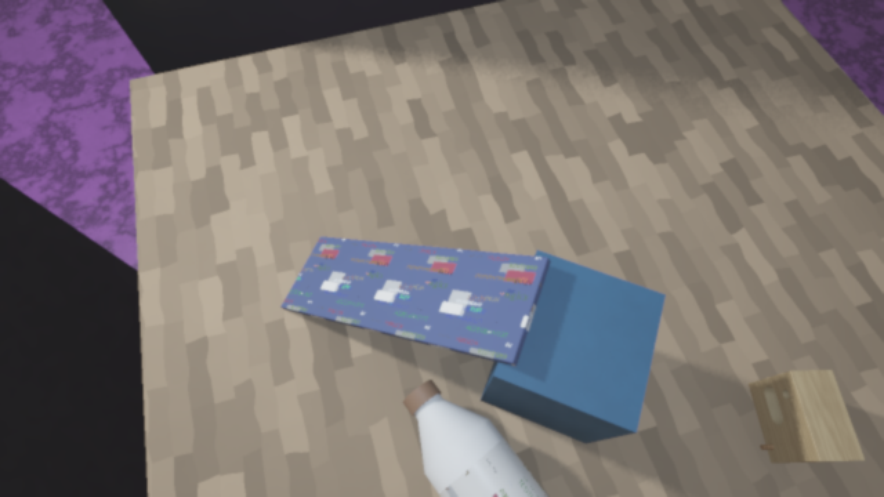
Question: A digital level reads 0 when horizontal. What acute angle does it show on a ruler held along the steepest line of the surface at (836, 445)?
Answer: 0°.

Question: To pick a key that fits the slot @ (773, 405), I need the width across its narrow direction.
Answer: 14 mm.

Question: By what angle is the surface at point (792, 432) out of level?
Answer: 90°.

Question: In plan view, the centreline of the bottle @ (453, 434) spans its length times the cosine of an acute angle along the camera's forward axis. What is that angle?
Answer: 38°.

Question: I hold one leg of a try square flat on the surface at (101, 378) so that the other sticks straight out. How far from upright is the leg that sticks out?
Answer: 90°.

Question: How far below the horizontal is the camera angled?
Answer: 65°.

